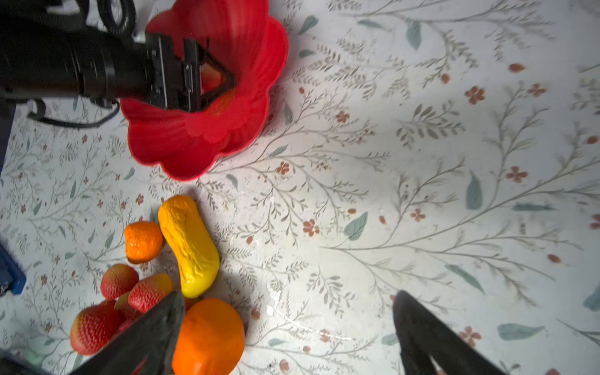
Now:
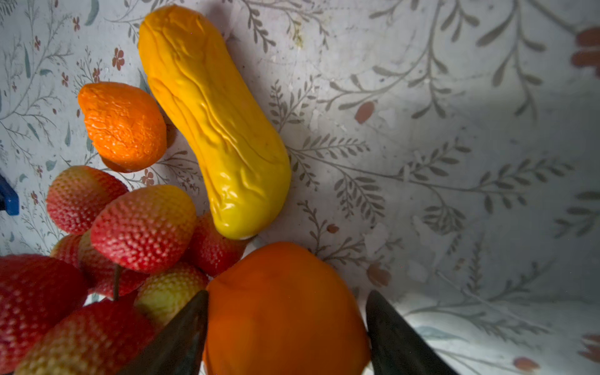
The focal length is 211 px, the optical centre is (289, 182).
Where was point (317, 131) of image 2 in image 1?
[232, 246]
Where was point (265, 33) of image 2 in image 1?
[214, 203]
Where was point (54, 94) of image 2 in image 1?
[89, 210]
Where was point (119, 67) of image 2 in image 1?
[139, 203]
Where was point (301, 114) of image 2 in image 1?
[226, 238]
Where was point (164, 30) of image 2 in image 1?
[171, 209]
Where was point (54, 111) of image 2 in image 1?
[85, 220]
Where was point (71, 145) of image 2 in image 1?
[92, 243]
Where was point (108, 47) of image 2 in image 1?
[135, 192]
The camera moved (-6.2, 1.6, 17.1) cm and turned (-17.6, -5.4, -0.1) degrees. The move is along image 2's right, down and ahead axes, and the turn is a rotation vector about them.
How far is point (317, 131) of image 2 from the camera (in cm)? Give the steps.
Match in image 1: (232, 246)
Lens distortion: small
Without the rotation = (232, 246) rotated by (17.6, 5.4, 0.1) degrees = (255, 179)
Parallax in x = 255 − 317 = -62 px
Pixels from centre = 255 − 289 = -34 px
Depth = (focal length × move right − pixels from centre × move ahead) ÷ parallax = (211 × (-6.2) − (-34) × 17.1) ÷ (-62) = (-1308.2 − (-581.4)) ÷ (-62) = -726.8 ÷ (-62) = 11.7 cm
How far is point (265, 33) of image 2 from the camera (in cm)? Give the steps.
Match in image 1: (214, 203)
Lens distortion: small, but non-square pixels can throw off triangulation
Depth ≈ 12.0 cm
